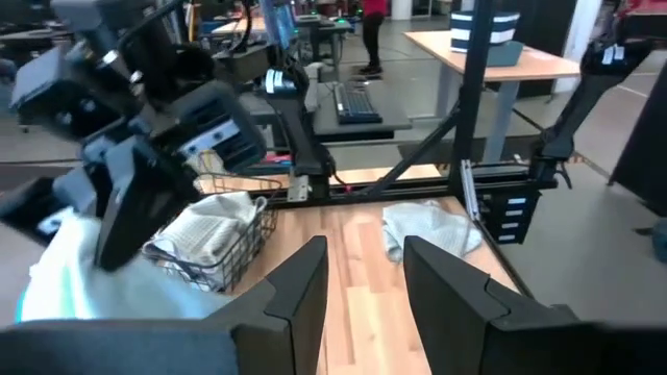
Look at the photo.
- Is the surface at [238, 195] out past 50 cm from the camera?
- yes
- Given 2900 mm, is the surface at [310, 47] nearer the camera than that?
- no
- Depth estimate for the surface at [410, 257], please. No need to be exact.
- ~10 cm
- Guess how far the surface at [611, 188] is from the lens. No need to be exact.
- ~239 cm
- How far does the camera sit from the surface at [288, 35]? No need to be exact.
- ~123 cm
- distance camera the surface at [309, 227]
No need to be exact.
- ~81 cm
